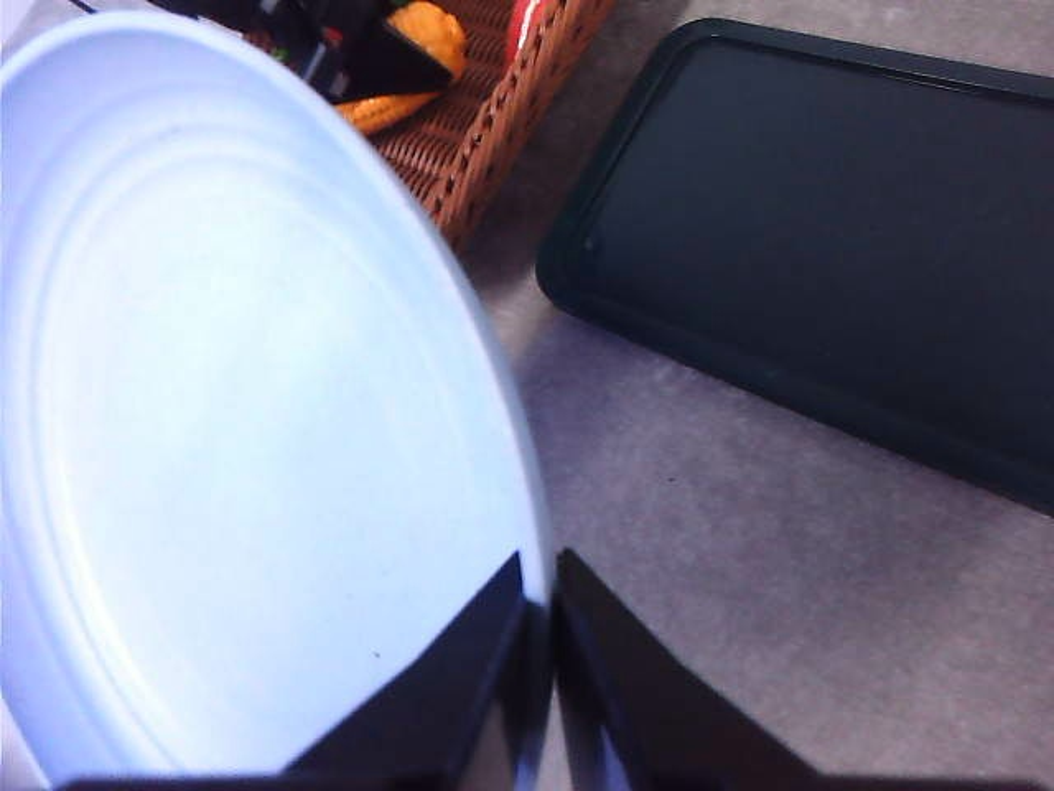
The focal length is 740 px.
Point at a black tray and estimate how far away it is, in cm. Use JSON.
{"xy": [814, 218], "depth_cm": 31.8}
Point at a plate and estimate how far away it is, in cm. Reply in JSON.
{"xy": [269, 457], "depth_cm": 16.8}
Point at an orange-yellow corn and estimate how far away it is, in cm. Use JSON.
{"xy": [433, 28], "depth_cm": 39.4}
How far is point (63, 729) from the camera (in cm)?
19.4
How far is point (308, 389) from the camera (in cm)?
16.1
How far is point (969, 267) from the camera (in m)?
0.286
